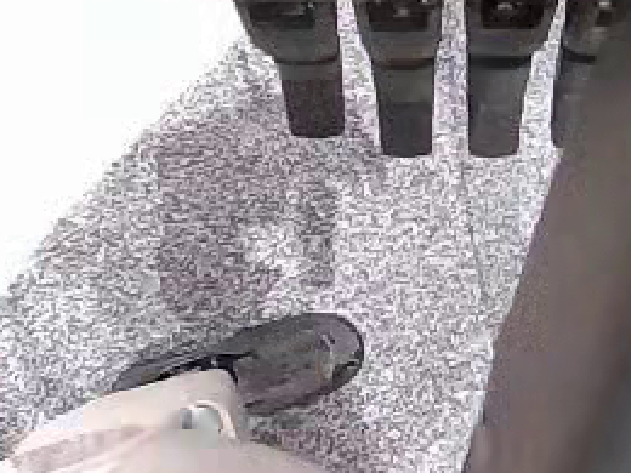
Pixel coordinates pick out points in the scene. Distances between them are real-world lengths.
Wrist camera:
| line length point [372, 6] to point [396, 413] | 50 cm |
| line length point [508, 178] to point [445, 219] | 7 cm |
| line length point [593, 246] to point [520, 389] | 2 cm |
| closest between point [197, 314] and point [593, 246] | point [593, 246] |
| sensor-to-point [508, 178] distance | 62 cm |
